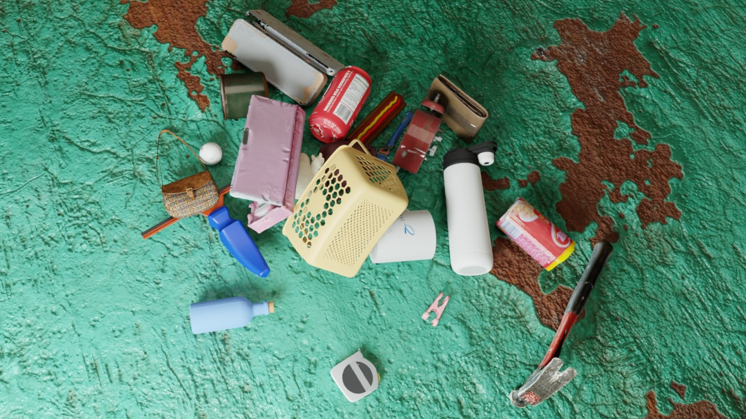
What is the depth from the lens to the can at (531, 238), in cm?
108.9
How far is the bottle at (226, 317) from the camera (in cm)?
100.0
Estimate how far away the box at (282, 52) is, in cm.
123.3
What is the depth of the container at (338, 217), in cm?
101.4
